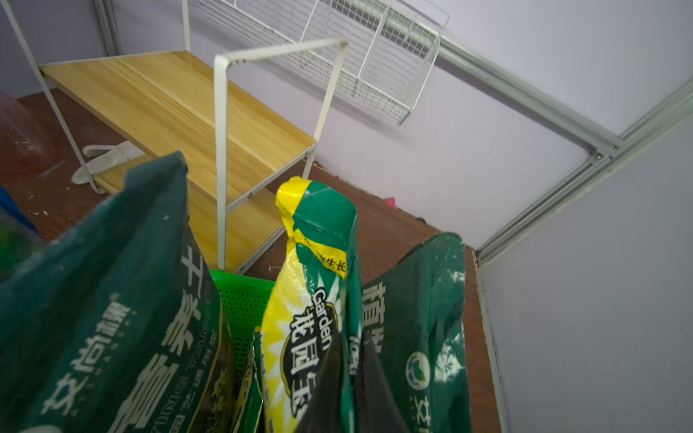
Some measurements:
What is the distance between the camera and point (465, 222), in cm? Digits only. -> 71.2
what is distance of point (126, 347) to the camera
Measure in cm. Digits only. -> 12.0
What's the z-distance of point (105, 412) from the camera, in cm? Digits only. -> 11.4
Point (121, 121) or point (543, 302), farther from camera? -> point (543, 302)
I want to know how far point (230, 267) is from the camera. Measure in cm. Digits only. -> 40.7
Is point (160, 92) less than 20 cm from the camera? Answer yes or no. -> no
Quick check: how far is point (121, 121) from point (126, 347), in cm? Digits only. -> 28.9
